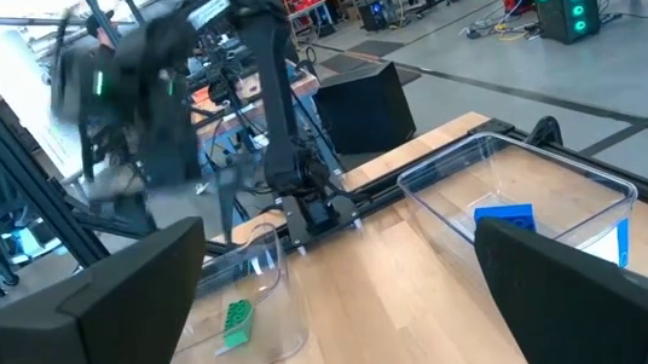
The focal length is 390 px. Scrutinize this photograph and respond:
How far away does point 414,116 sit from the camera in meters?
3.11

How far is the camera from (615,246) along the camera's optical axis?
38.3 centimetres

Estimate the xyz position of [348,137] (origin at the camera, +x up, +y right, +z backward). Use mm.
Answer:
(319, 172, -2757)

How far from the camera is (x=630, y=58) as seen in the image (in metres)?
2.55

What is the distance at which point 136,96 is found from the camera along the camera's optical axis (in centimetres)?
40.6

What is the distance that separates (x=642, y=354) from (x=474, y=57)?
161.50 inches

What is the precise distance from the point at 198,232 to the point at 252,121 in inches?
72.03

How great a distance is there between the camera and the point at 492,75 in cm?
319.6

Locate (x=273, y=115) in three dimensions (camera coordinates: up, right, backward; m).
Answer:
(0.111, -0.083, -0.641)

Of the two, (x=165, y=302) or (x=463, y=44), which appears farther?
(x=463, y=44)

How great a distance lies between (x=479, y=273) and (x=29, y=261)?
9.391ft

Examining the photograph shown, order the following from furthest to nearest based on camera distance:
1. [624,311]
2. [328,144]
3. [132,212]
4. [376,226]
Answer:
[328,144], [376,226], [132,212], [624,311]

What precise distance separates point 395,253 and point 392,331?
0.445 feet

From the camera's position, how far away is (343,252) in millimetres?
632

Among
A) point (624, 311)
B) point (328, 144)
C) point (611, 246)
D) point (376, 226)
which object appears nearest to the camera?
point (624, 311)

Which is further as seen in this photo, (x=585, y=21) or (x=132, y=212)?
(x=585, y=21)

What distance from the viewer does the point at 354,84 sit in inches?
100.03

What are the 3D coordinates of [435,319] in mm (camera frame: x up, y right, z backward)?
(-157, 128, -458)

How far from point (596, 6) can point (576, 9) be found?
0.15m

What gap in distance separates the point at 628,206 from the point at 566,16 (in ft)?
11.32

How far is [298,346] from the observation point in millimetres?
504

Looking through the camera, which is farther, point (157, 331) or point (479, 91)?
point (479, 91)

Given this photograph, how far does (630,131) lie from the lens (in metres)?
1.93
